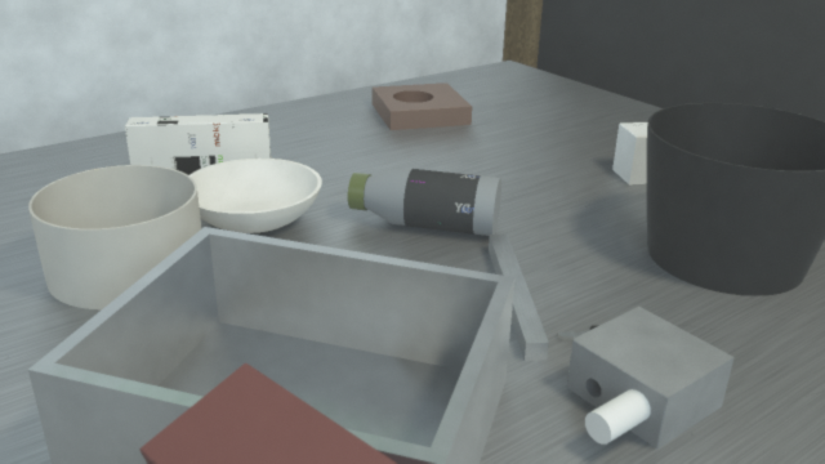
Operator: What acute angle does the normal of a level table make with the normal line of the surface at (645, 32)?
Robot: About 90 deg.
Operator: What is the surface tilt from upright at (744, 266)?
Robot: About 10 deg.
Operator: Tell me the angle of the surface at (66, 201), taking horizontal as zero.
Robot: About 90 deg.
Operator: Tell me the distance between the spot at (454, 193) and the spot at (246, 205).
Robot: About 179 mm.
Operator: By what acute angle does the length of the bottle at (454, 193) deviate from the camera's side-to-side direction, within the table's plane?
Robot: About 13 deg.
